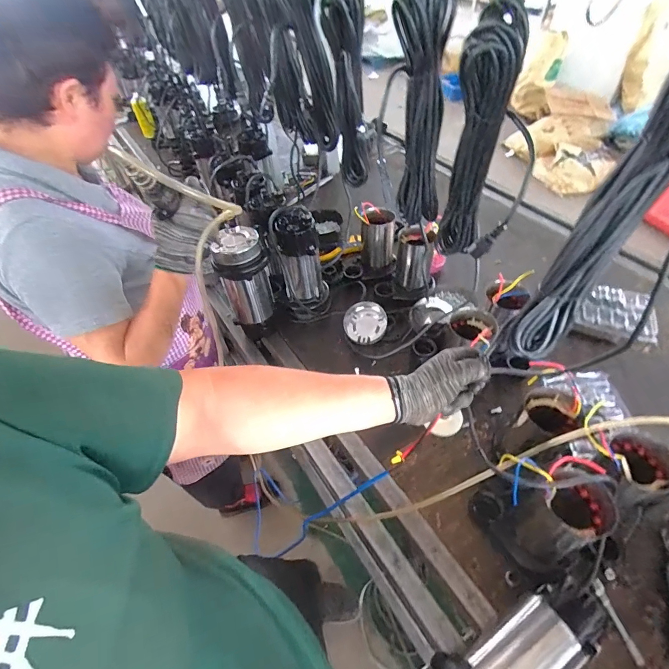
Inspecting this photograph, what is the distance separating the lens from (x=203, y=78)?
134.9cm

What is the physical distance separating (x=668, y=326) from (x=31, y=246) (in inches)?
50.27

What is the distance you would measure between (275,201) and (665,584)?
3.359ft

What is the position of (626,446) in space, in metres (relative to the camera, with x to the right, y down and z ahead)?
(0.462, 0.177, 0.609)

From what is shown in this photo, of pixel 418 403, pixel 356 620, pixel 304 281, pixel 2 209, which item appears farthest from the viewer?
pixel 356 620

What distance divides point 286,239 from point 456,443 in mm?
552

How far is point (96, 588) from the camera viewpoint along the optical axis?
0.189m

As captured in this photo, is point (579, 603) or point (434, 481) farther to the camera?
point (434, 481)

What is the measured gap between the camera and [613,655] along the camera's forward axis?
1.799 ft

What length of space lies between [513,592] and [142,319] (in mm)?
712

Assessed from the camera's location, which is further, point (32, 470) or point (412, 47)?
point (412, 47)

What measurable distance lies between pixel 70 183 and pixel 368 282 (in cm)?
69.3

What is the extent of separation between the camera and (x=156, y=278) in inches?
23.82

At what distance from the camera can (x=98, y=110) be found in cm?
58.9

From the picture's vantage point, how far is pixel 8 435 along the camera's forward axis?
197mm

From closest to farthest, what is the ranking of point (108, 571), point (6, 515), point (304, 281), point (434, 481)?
point (6, 515) → point (108, 571) → point (434, 481) → point (304, 281)

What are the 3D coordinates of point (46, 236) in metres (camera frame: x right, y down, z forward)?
(-0.398, -0.135, 0.532)

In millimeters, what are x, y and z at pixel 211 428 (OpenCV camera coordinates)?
(-130, 99, 407)

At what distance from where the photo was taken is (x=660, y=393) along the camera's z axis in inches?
31.35

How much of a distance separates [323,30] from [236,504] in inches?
55.45

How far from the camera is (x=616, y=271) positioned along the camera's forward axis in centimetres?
97.8

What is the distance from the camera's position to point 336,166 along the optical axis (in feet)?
4.679

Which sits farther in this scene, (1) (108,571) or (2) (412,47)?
(2) (412,47)
